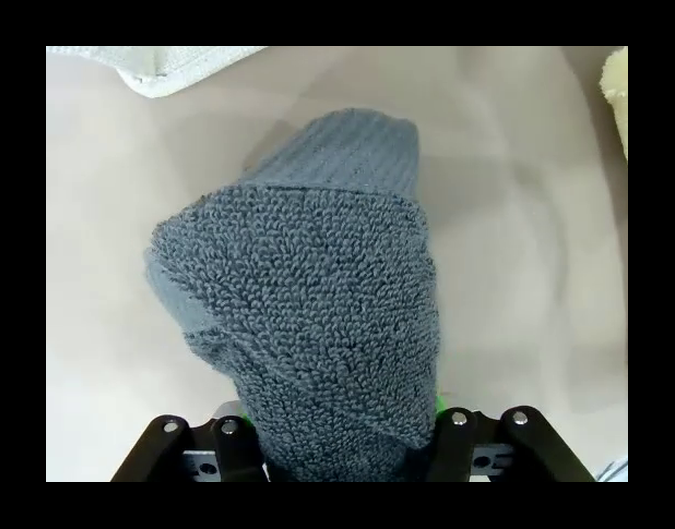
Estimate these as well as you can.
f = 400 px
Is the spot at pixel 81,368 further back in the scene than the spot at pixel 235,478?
yep
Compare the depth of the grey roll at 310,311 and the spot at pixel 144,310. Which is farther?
the spot at pixel 144,310
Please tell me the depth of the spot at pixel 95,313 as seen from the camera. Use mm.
about 167mm
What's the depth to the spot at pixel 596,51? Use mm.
about 126mm
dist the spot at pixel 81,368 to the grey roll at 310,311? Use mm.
about 167mm
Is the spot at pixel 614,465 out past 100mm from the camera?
yep
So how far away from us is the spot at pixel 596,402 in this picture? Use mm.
about 186mm
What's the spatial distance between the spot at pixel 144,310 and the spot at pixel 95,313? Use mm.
about 29mm
